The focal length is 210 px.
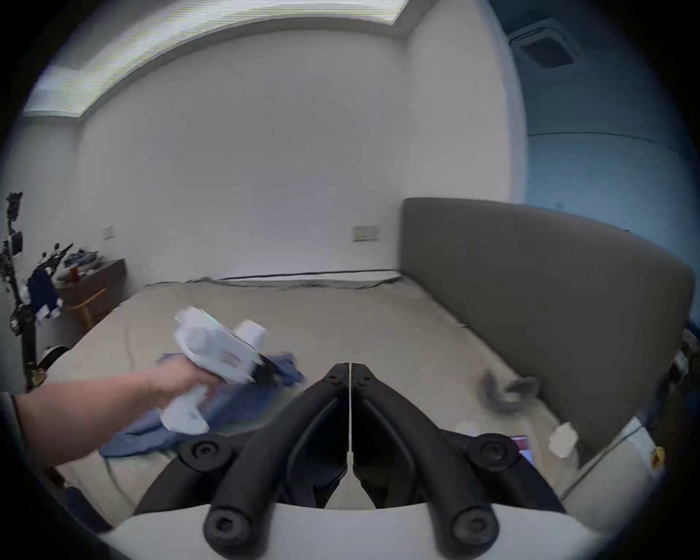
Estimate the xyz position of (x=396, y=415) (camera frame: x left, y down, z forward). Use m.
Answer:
(-0.016, 0.048, 0.063)

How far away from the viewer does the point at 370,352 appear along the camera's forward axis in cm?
66.0

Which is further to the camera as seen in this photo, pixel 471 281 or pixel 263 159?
pixel 263 159

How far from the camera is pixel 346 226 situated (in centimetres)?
131.2

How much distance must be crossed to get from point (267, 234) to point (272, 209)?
6.57 inches

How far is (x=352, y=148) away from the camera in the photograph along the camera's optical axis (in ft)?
3.691

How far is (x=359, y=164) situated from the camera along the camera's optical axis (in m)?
1.170

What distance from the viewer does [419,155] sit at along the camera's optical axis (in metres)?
1.122

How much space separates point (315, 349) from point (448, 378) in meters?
0.436

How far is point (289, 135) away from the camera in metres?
1.033

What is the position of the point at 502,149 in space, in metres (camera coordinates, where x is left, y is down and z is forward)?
(-0.604, -0.518, 0.565)

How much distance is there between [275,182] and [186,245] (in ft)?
2.541

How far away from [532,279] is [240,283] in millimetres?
1418

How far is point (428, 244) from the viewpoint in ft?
3.371

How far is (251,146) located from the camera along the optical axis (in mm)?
1013

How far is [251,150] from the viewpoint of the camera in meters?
1.025

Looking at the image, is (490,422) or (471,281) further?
(471,281)

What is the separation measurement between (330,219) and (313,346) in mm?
856

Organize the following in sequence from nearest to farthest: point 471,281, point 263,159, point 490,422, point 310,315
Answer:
1. point 490,422
2. point 471,281
3. point 310,315
4. point 263,159

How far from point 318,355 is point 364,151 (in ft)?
3.881

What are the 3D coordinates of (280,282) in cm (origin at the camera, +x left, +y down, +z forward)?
(42.0, 0.9, 121.3)

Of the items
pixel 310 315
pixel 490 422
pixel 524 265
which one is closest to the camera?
pixel 490 422

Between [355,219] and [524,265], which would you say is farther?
[355,219]
